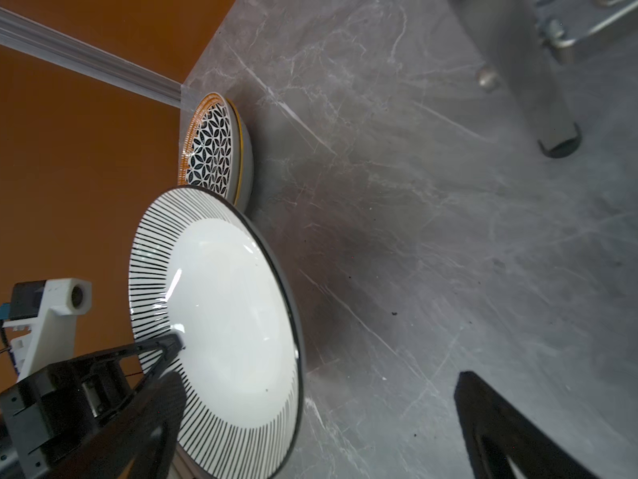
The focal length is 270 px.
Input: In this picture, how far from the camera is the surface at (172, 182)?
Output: Somewhere near 66.1 cm.
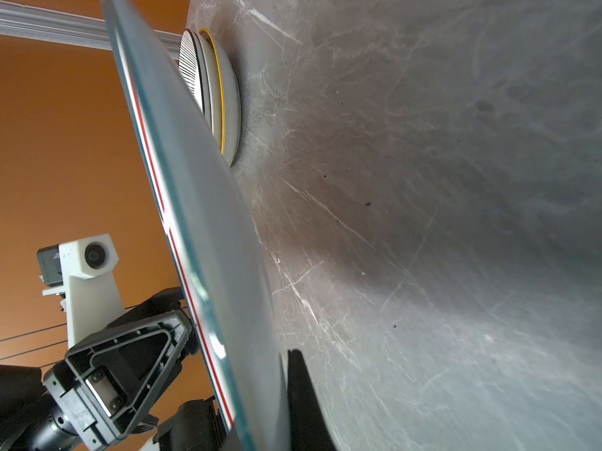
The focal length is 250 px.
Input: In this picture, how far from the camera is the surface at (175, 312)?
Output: Somewhere near 16.5 cm.
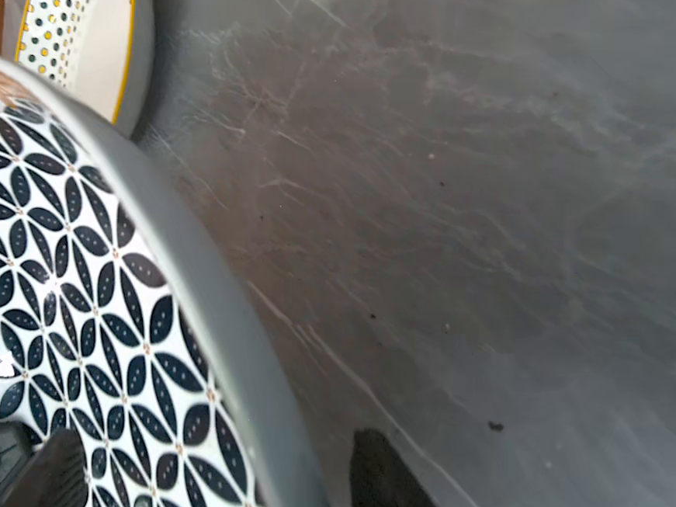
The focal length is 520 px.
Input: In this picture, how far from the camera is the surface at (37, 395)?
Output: Somewhere near 19.4 cm.
